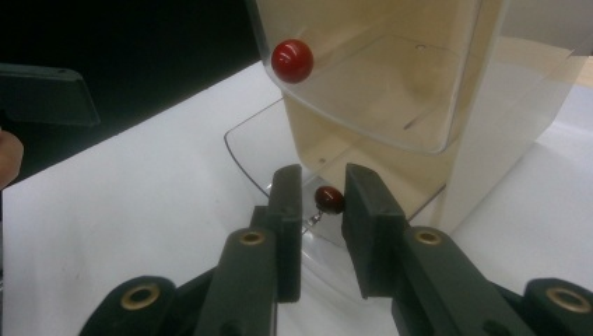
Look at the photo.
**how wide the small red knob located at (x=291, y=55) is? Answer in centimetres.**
1.6 cm.

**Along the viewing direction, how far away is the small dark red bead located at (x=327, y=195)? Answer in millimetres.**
86 mm.

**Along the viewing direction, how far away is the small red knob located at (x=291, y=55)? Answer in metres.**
0.117 m.

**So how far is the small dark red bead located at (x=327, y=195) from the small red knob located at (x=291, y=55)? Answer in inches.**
2.4 in.

